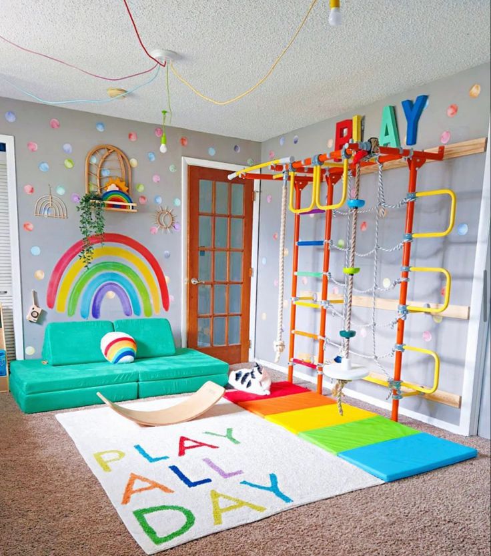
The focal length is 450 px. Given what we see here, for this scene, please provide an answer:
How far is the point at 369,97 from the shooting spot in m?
3.00

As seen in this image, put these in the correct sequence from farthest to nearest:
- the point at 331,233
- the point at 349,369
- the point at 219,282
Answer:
the point at 219,282, the point at 331,233, the point at 349,369

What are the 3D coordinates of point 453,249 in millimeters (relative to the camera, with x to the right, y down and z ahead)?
(1239, -167, 2658)

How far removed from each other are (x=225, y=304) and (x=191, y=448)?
6.67 ft

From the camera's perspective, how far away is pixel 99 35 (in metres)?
2.28

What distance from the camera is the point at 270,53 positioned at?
2.45 meters

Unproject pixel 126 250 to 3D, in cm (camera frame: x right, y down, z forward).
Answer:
(-100, -23, 377)

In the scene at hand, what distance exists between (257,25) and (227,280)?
2.49 meters

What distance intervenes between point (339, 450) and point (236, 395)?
43.2 inches

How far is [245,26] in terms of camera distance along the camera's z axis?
217 cm

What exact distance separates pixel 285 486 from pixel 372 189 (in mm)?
2129

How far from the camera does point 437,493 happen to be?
78.0 inches

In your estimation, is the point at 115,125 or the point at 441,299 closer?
the point at 441,299

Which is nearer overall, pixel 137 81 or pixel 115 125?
pixel 137 81

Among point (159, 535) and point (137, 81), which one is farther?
point (137, 81)

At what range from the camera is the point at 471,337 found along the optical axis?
2.53 m

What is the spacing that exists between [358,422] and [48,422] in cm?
189

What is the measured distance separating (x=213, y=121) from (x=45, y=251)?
1.71 m

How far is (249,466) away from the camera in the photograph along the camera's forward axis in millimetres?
2223

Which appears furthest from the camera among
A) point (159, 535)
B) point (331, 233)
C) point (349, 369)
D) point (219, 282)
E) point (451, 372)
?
point (219, 282)

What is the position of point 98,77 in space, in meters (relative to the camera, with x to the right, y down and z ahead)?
(-0.93, -1.28, 2.84)

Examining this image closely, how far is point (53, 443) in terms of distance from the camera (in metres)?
2.43

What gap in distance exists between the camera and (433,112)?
2629 mm
